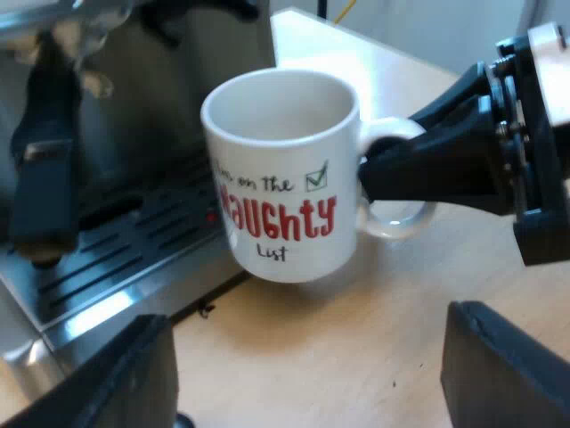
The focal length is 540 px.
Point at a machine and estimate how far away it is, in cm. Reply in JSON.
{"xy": [178, 88], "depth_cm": 43.9}
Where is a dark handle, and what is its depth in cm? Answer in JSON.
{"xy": [40, 179], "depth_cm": 20.7}
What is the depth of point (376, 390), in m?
0.36
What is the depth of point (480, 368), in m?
0.10
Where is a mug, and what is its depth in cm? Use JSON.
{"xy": [280, 179], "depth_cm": 26.2}
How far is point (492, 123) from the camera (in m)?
0.23
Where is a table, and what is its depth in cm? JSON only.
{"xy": [401, 294], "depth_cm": 42.5}
